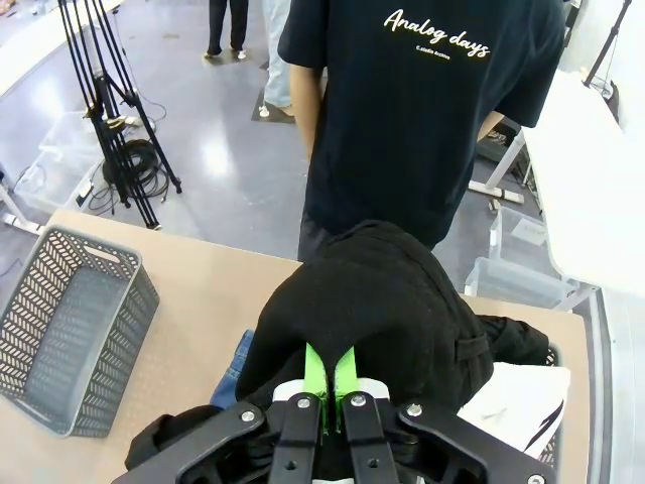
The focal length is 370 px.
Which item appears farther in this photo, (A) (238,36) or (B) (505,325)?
(A) (238,36)

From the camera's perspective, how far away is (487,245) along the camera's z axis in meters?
1.787

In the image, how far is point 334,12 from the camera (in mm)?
446

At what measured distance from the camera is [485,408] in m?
0.416

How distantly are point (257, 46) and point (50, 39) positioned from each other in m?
1.778

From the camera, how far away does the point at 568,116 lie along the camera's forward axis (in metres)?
1.071

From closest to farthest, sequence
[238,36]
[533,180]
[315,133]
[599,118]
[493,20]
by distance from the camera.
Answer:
[493,20] → [315,133] → [599,118] → [533,180] → [238,36]

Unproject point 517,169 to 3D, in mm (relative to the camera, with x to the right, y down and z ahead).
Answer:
(1296, -485, 2132)

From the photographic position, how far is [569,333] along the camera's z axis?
1.985 ft

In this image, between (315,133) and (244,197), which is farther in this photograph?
(244,197)

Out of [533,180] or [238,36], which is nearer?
[533,180]

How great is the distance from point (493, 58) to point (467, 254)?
4.775 feet

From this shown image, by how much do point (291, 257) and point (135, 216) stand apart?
2.854 feet

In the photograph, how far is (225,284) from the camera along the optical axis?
61.9cm

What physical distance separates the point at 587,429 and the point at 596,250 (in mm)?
455

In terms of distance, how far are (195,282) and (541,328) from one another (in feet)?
2.173

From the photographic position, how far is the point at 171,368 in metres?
0.530

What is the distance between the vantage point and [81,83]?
105.9cm

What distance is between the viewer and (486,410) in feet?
1.366

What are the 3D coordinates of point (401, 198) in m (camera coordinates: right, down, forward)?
(0.147, -0.083, 0.651)

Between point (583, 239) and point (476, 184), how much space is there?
1286mm

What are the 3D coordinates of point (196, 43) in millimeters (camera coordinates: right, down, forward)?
(-1084, -1729, 2703)

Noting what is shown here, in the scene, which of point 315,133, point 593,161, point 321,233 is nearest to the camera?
point 315,133
